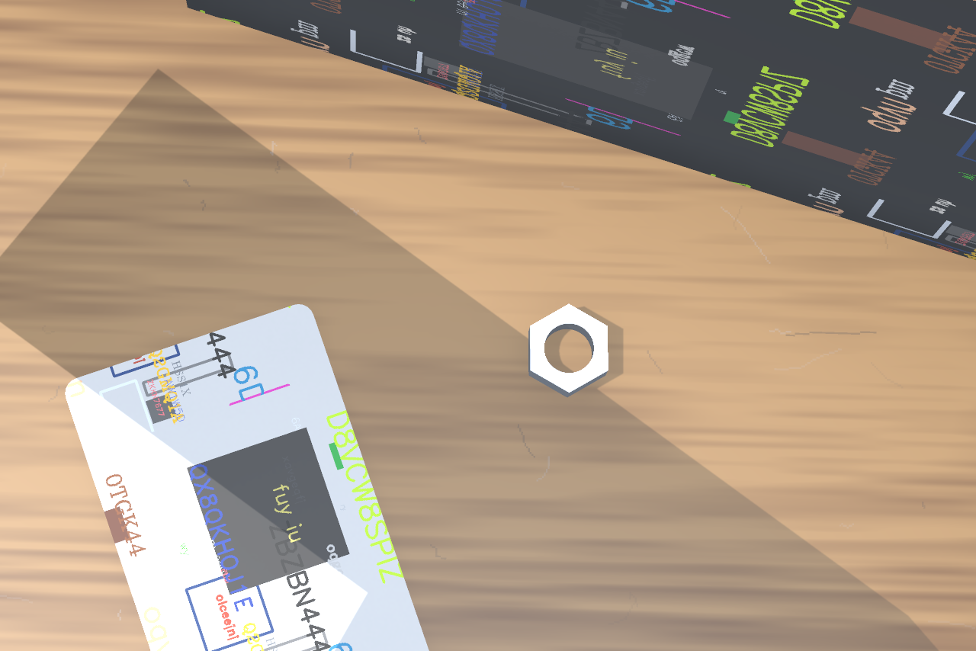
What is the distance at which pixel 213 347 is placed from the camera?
0.867 meters

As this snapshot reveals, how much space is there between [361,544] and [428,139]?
8.6 cm

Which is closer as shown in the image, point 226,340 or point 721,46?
point 721,46

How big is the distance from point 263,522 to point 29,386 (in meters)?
0.056

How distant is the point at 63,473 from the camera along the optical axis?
0.863 meters

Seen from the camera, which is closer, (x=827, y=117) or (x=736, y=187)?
(x=827, y=117)

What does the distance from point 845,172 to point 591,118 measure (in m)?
0.058

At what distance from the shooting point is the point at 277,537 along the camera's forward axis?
0.862 m

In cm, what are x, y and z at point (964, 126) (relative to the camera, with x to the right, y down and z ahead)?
(8.7, -3.6, 75.9)

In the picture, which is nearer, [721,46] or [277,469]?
[721,46]

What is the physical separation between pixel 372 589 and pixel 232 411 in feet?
0.154

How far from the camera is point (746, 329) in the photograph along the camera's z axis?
0.872 metres

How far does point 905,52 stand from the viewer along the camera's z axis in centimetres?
71.9

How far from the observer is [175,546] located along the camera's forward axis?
0.861 meters

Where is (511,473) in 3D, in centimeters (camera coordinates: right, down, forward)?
(0.5, 3.1, 86.6)

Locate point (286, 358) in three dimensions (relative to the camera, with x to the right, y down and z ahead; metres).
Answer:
(-0.042, 0.007, 0.867)

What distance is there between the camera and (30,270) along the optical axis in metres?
0.869

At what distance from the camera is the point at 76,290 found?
34.20 inches

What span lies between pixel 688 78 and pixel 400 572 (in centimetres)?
13.2

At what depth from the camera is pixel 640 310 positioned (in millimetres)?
872

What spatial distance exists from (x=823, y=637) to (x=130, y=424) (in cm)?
15.0
